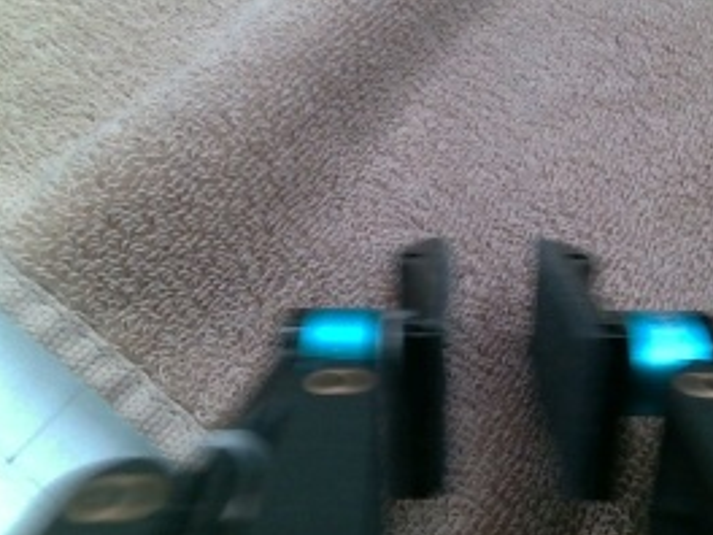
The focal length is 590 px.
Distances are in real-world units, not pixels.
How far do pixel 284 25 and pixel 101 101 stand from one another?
4.5 centimetres

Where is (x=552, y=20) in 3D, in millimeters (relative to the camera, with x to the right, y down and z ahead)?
(55, -70, 158)

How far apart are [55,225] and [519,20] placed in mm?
125

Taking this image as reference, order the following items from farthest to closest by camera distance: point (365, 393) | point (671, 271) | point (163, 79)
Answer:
1. point (163, 79)
2. point (671, 271)
3. point (365, 393)

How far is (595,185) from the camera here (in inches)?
4.71

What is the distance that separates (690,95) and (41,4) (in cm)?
16.2

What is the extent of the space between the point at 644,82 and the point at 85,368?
14.1 cm

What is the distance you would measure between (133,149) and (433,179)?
0.06m

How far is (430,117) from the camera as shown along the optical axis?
13.3 centimetres

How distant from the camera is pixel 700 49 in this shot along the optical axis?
0.496 ft

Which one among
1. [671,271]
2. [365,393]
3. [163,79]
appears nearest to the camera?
[365,393]

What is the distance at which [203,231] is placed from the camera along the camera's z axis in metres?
0.10

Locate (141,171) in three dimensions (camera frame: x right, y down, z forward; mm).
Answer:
(-38, -17, 111)

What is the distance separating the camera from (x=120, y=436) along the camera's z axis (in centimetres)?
9.0

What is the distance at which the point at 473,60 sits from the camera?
0.484 feet

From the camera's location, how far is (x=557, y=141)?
0.13m

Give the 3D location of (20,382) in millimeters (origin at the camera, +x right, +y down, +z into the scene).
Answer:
(-58, 20, 112)

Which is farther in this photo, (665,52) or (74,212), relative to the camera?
(665,52)

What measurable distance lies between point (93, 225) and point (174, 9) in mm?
75

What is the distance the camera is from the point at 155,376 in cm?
9.3

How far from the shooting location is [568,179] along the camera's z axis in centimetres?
12.1

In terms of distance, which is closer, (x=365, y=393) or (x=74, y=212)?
(x=365, y=393)

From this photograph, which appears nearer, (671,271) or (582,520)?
(582,520)
